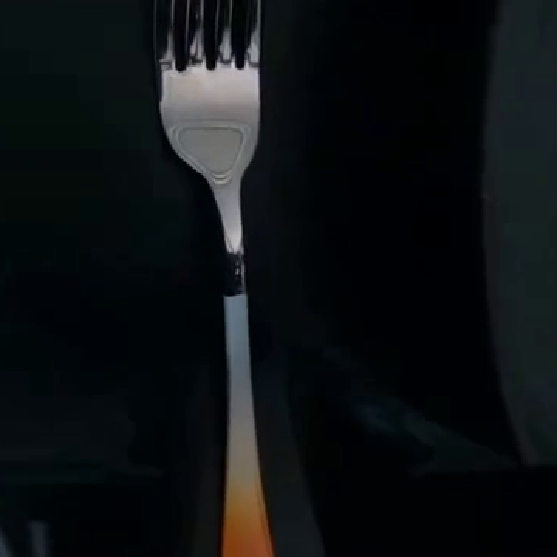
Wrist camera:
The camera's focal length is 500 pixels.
Euclidean distance to the fork at (x=208, y=30) from fingertips	7 cm
